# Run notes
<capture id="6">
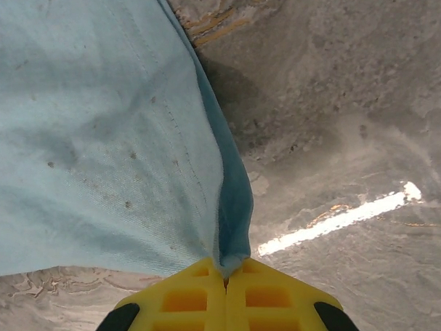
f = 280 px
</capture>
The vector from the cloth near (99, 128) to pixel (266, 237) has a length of 3.9 inches.
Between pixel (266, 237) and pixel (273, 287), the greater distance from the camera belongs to pixel (266, 237).
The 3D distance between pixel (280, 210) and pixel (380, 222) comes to 1.6 inches.
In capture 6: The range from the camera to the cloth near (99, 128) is 5.5 inches.
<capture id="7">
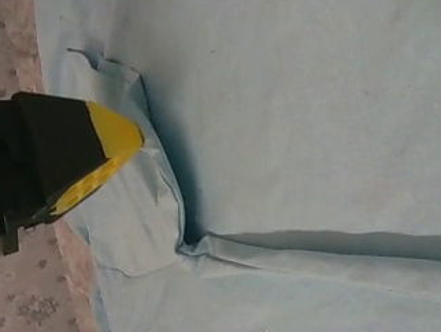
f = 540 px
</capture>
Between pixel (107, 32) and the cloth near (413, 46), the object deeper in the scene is pixel (107, 32).
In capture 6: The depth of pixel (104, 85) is 5.1 inches.
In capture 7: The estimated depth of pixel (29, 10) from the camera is 22.9 inches.
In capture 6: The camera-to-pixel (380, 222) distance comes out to 4.4 inches.
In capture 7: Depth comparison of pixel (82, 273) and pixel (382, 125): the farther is pixel (82, 273).
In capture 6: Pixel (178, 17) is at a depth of 4.4 inches.
